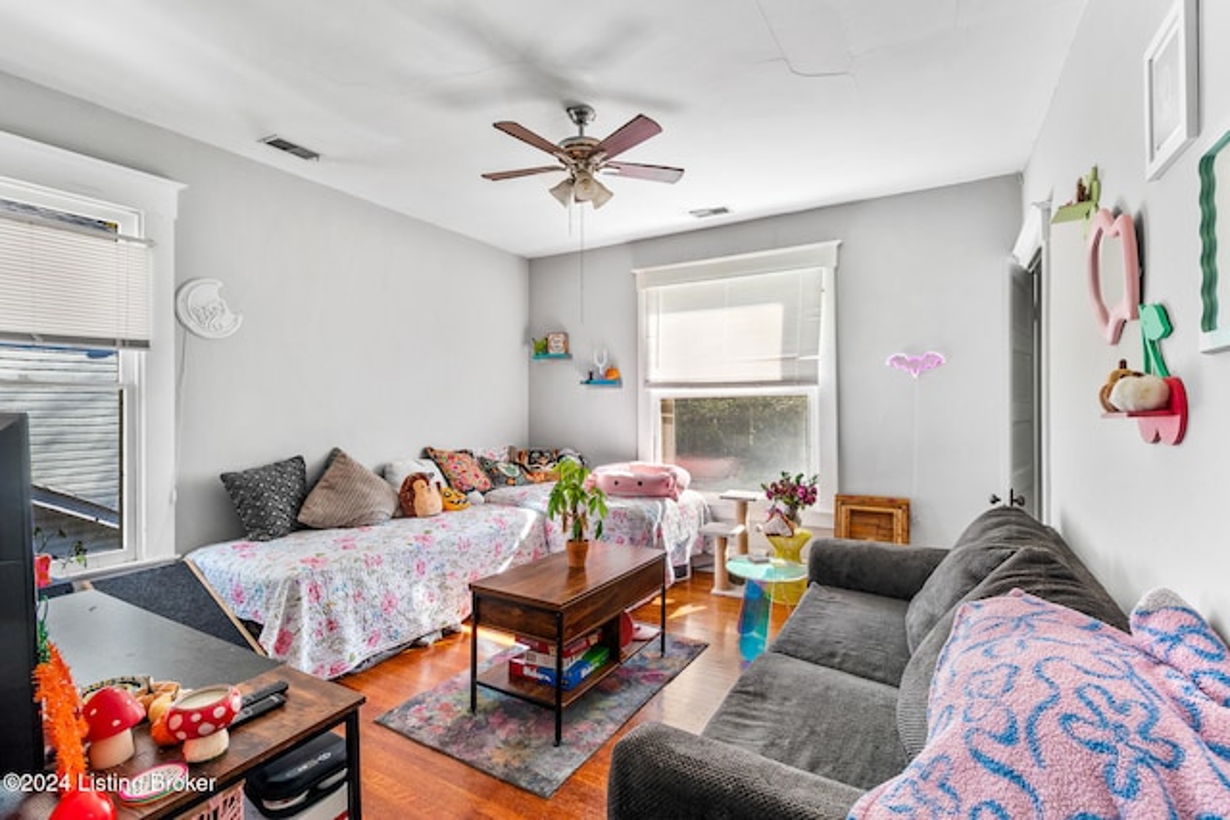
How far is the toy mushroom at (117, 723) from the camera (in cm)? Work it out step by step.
Opposite edges: (113, 685), (113, 768)
Physical span ≈ 13.2 cm
Span in pixels = 768 − 685 = 83 px
Focal length ≈ 580 px
Distance = focal length × physical span / span in pixels = 580 × 13.2 / 83 = 92.2 cm
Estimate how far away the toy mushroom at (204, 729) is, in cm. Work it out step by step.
Opposite edges: (205, 686), (205, 762)
Physical span ≈ 12.8 cm
Span in pixels = 762 − 686 = 76 px
Distance = focal length × physical span / span in pixels = 580 × 12.8 / 76 = 97.7 cm
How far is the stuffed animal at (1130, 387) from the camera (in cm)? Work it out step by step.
Opposite edges: (1098, 392), (1171, 392)
Physical span ≈ 14.1 cm
Span in pixels = 1171 − 1098 = 73 px
Distance = focal length × physical span / span in pixels = 580 × 14.1 / 73 = 112.0 cm
